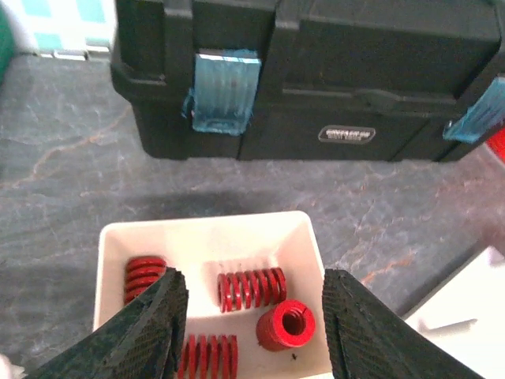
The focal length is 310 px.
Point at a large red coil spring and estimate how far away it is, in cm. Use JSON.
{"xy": [248, 287], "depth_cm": 23.8}
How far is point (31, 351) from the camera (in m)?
0.216
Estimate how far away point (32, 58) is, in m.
0.372
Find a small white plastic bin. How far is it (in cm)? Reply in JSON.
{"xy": [203, 248], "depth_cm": 24.9}
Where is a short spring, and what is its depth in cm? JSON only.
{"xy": [144, 270], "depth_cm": 23.0}
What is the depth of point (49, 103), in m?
0.340
